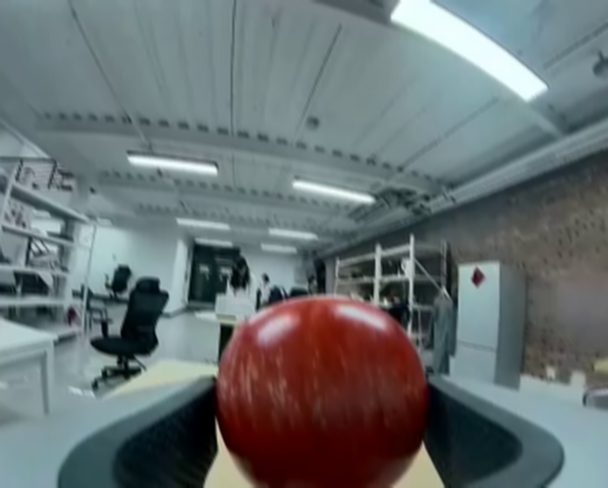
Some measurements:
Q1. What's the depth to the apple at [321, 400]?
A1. 0.2 feet

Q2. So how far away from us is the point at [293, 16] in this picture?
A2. 4.8 feet

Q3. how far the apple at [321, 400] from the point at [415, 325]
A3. 12.6 feet

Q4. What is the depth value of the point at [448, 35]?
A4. 3.5 feet

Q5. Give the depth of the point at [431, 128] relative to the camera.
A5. 7.9 feet

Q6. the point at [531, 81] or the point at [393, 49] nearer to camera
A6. The point at [531, 81]

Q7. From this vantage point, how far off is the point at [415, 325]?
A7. 11.1 feet

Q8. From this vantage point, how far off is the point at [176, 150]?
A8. 10.6 feet

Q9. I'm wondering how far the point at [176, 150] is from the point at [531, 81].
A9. 12.3 feet

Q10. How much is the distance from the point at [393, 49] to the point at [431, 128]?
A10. 3.6 feet

